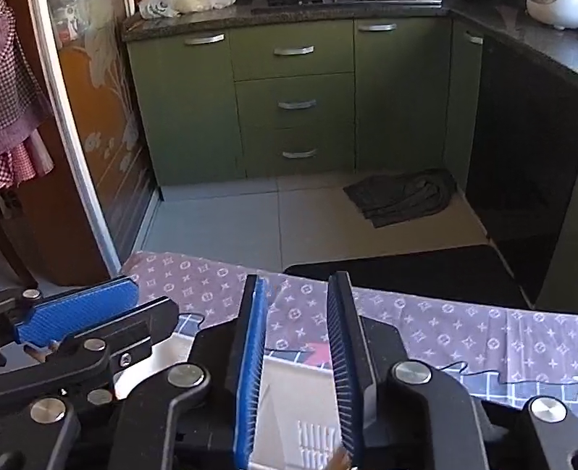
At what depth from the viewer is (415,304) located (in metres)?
0.461

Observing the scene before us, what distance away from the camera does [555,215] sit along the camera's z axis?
104.1 centimetres

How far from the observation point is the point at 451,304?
45.7cm

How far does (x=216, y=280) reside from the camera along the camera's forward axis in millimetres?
519

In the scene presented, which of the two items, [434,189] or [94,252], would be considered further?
[434,189]

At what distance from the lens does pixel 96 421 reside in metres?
0.078

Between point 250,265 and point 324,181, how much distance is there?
587mm

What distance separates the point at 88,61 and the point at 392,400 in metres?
1.480

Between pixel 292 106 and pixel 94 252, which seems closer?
pixel 94 252

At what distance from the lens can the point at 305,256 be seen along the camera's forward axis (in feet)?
5.366

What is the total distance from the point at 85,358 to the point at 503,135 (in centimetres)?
142.7

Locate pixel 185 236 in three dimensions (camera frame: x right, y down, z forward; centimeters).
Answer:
(-41.6, 1.0, 177.4)

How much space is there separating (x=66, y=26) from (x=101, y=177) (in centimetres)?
50.6

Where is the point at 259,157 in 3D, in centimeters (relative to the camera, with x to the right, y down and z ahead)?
(-12.4, -32.5, 185.7)

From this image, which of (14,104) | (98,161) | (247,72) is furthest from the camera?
(247,72)

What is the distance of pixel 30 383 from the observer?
0.333 ft

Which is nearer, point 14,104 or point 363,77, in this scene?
point 14,104

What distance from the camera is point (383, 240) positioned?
1.667 meters

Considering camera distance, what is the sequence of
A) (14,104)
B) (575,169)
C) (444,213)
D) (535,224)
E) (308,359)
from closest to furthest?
1. (308,359)
2. (575,169)
3. (14,104)
4. (535,224)
5. (444,213)

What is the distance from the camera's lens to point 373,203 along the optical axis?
184.7 centimetres

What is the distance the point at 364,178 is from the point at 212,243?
748 millimetres

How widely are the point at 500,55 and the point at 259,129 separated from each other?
3.214 feet

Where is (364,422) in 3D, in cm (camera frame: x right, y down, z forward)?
(1.4, 3.5, 7.6)
